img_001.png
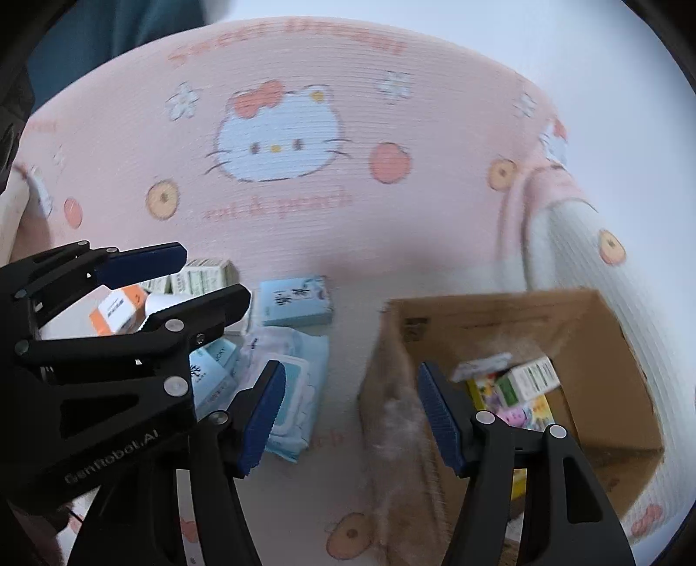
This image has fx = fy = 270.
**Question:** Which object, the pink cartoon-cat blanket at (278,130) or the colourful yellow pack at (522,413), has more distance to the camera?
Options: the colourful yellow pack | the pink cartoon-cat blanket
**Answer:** the pink cartoon-cat blanket

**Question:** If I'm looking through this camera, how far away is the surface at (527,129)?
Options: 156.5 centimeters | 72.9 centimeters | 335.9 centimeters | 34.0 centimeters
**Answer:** 34.0 centimeters

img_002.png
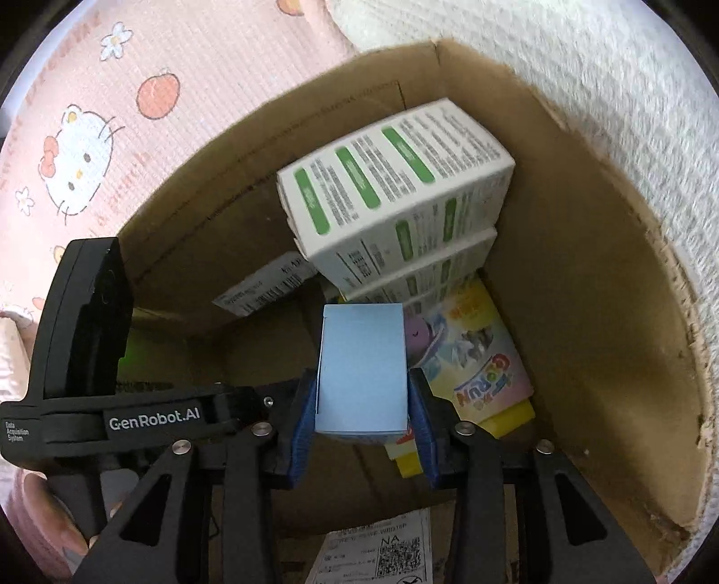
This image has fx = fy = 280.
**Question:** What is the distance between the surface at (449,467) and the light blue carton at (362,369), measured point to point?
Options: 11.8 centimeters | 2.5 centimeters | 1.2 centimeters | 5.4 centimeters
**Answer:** 5.4 centimeters

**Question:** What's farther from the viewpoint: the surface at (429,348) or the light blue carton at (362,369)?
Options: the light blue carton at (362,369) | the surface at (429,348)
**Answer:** the surface at (429,348)

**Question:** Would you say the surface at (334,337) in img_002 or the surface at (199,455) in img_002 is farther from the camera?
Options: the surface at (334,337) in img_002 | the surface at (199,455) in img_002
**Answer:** the surface at (334,337) in img_002

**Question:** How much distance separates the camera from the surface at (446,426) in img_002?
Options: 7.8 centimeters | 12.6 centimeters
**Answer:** 7.8 centimeters

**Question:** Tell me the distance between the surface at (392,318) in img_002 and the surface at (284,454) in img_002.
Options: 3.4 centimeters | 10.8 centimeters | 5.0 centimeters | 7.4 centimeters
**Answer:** 7.4 centimeters

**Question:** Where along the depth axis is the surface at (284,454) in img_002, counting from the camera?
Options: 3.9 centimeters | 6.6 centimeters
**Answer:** 6.6 centimeters

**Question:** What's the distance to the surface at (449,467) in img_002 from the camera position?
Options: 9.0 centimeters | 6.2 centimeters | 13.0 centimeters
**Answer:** 6.2 centimeters

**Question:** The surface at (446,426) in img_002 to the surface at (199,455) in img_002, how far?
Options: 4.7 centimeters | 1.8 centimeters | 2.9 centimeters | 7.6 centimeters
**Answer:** 7.6 centimeters

